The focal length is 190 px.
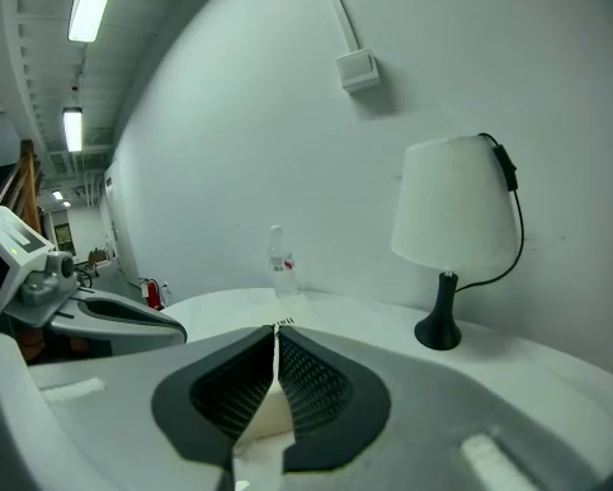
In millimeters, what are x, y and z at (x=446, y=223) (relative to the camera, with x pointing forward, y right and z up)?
(229, 185, 26)

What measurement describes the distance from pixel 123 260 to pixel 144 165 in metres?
2.559

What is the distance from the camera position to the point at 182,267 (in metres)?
1.138

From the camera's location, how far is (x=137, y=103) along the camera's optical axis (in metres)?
1.052

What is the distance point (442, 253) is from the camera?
23.3cm

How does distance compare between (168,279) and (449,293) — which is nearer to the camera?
(449,293)

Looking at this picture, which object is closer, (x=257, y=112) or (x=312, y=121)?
(x=312, y=121)

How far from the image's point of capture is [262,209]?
63.8cm

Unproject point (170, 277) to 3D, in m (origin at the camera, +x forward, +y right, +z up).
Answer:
(1.334, -1.105, -0.278)

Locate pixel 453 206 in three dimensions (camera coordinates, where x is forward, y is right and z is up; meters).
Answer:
(0.221, 0.193, 0.048)

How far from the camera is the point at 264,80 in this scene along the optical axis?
1.581 feet

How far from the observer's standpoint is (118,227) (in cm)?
225.5

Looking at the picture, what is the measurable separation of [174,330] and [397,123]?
0.524 metres

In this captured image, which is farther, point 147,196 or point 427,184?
point 147,196

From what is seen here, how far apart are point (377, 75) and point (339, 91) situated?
0.111 meters

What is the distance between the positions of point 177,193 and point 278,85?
84.5 cm

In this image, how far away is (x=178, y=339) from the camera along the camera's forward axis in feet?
0.408

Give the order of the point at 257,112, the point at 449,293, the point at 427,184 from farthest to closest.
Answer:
the point at 257,112 → the point at 449,293 → the point at 427,184

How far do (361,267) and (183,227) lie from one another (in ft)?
3.286

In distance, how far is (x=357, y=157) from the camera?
44.0cm

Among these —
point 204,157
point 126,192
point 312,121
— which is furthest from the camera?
point 126,192

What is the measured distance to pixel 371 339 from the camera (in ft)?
1.270

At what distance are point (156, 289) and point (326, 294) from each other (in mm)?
2000
